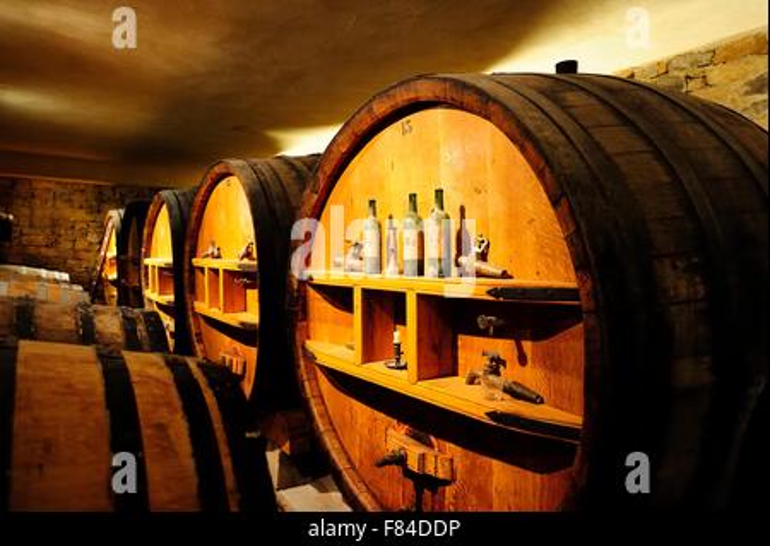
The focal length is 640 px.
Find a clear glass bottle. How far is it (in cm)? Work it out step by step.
Pixel: (438, 240)
Opposite edges: (437, 276), (438, 189)
Size in the image = sqrt((438 - 437)^2 + (276 - 189)^2) = 87 px
Actual size: about 31.1 cm
Distance = focal length * actual size / size in the image = 640 * 31.1 / 87 = 228.8 cm
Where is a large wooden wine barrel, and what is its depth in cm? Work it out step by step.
Pixel: (243, 271)
Opposite edges: (245, 160), (250, 399)
Size in the image = sqrt((250 - 245)^2 + (399 - 160)^2) = 239 px
Actual size: about 139.6 cm
Distance = focal length * actual size / size in the image = 640 * 139.6 / 239 = 373.8 cm
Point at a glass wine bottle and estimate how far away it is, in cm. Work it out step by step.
Pixel: (372, 240)
Opposite edges: (372, 199), (372, 273)
Size in the image = 273 - 199 = 74 px
Actual size: about 30.1 cm
Distance = focal length * actual size / size in the image = 640 * 30.1 / 74 = 260.3 cm
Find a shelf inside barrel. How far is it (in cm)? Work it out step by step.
Pixel: (452, 394)
Opposite edges: (305, 346), (579, 435)
Size in the image = sqrt((579 - 305)^2 + (435 - 346)^2) = 288 px
Actual size: about 90.9 cm
Distance = focal length * actual size / size in the image = 640 * 90.9 / 288 = 202.0 cm
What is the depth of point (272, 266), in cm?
311.7
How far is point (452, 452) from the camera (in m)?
2.354
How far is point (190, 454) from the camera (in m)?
1.889
